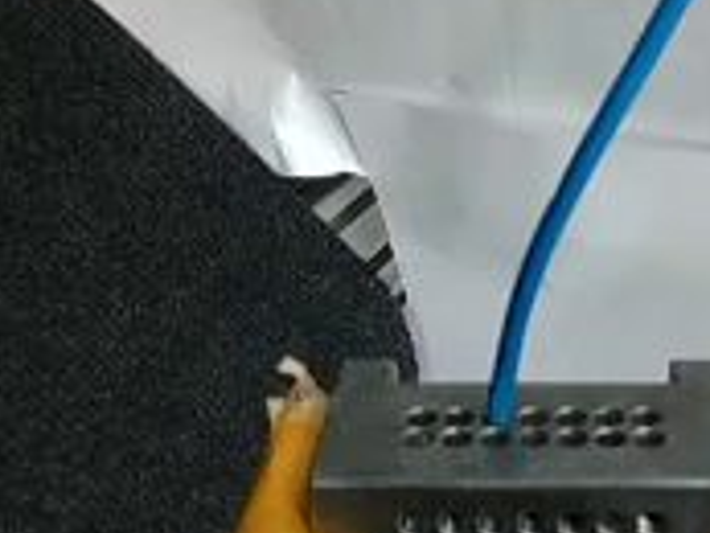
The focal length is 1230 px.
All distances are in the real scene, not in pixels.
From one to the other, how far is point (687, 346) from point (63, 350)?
0.694 ft

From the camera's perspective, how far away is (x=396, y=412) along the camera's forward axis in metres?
0.12

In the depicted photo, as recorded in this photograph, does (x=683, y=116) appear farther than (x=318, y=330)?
No

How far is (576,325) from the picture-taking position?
1.468 ft

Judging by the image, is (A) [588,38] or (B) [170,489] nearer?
(A) [588,38]

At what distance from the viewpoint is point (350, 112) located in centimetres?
47.2

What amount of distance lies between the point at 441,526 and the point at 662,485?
0.02 meters

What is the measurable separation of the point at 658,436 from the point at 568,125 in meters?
0.29

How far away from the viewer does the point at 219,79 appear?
49.0 cm

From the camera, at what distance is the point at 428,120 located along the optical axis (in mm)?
448

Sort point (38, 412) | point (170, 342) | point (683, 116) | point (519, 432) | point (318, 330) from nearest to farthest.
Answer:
point (519, 432) < point (683, 116) < point (38, 412) < point (170, 342) < point (318, 330)

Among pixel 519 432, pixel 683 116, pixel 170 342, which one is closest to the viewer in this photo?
pixel 519 432

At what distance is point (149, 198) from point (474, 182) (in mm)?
120

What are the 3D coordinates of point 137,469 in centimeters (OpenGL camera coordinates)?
(-7.2, -6.8, -42.9)

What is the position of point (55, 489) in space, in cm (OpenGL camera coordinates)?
(-9.5, -7.2, -41.3)

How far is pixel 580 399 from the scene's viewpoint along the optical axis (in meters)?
0.12

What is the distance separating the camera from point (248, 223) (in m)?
0.48

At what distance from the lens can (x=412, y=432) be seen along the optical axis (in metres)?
0.12

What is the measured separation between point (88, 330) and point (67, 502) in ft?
0.20

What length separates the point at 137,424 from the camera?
0.43 m

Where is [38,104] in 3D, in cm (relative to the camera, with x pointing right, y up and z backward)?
(-11.3, 5.9, -46.8)

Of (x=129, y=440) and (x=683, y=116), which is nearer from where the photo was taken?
(x=683, y=116)
